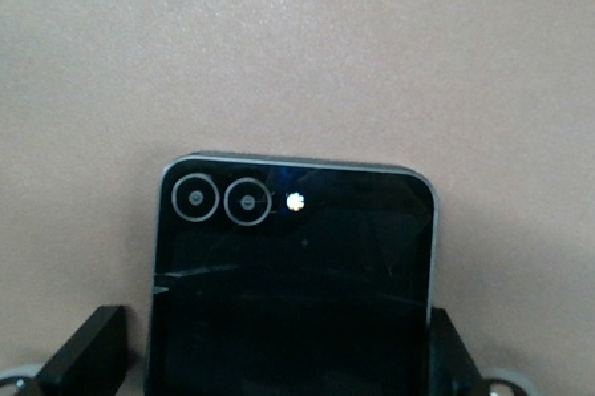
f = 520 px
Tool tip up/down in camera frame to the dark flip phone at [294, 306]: up
